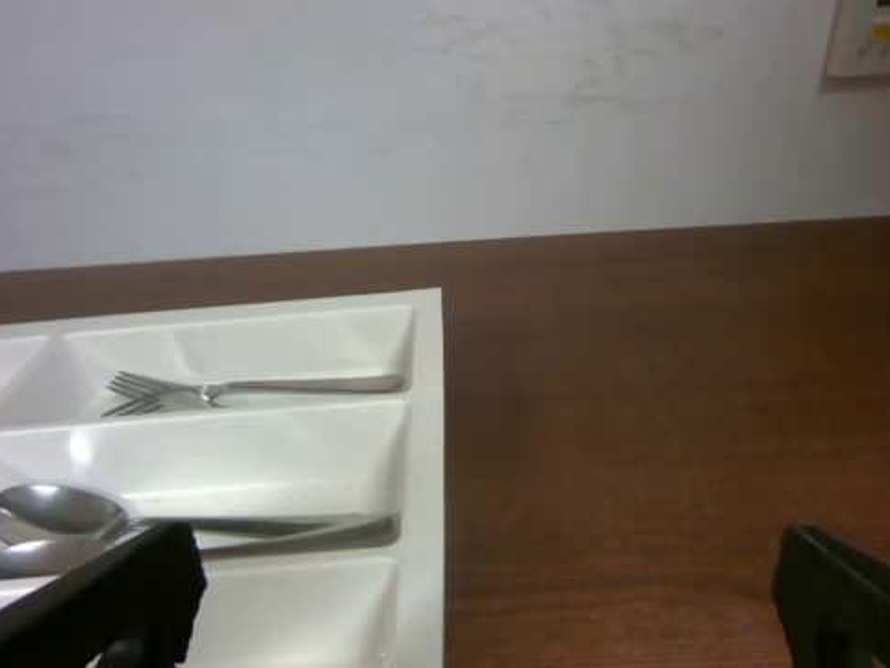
[request] Identify whether the tray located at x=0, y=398 is left or right of the gripper in the image.
[reply] left
[request] Along the approach direction, how far must the gripper still advance to reach the tray? In inches, please. Digits only.
[reply] 9.2
